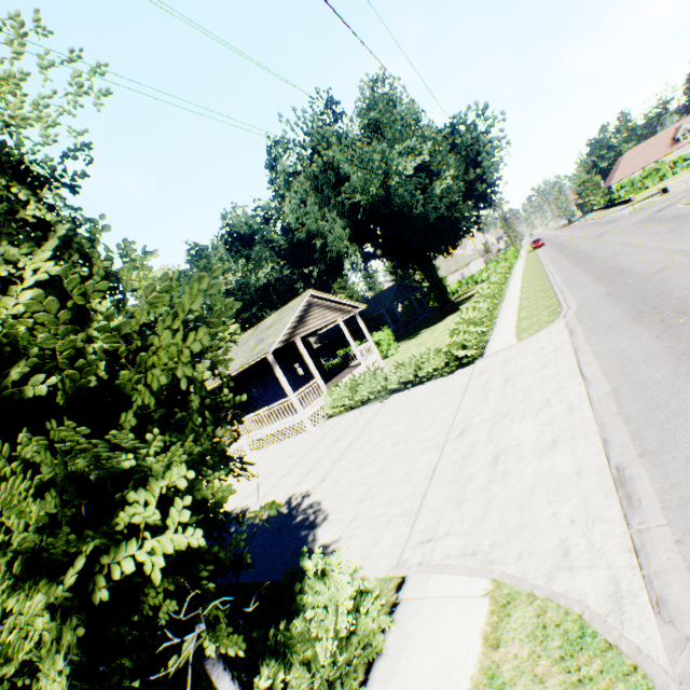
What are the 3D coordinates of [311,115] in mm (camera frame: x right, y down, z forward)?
(-2472, -16674, 25109)

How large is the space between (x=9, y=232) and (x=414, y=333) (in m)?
33.2

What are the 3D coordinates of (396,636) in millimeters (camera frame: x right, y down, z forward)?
(626, 3563, 4215)

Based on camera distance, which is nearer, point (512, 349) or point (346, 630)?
point (346, 630)

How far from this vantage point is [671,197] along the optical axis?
101 feet

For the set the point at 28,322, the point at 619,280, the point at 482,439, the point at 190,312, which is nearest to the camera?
the point at 28,322

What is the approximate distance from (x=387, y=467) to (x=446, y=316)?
87.9 ft

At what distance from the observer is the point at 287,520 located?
9.12 metres

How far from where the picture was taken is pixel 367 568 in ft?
18.9

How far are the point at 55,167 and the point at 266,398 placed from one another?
1999 cm

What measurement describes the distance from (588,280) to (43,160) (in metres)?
20.6

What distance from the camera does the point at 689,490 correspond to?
4.13m

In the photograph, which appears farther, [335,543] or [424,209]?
[424,209]

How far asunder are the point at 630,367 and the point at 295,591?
25.9 feet

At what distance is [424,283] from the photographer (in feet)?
187

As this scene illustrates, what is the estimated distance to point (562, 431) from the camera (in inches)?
255

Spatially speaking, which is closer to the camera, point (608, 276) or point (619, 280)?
point (619, 280)

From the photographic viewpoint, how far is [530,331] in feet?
44.6

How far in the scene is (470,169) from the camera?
91.5ft

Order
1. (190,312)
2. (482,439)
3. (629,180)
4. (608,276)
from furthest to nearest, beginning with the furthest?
(629,180)
(608,276)
(482,439)
(190,312)

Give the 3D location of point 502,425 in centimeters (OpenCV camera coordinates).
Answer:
(358, 182, 782)

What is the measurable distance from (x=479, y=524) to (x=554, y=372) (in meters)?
5.48

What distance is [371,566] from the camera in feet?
18.9
